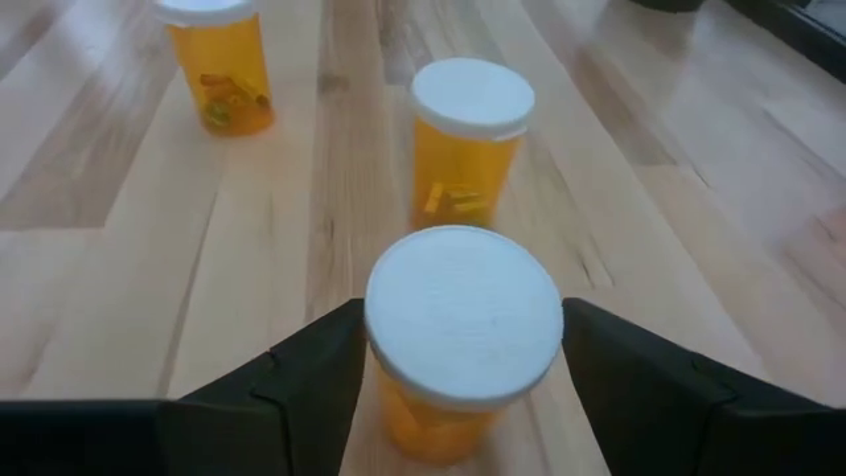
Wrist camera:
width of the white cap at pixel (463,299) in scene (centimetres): 4
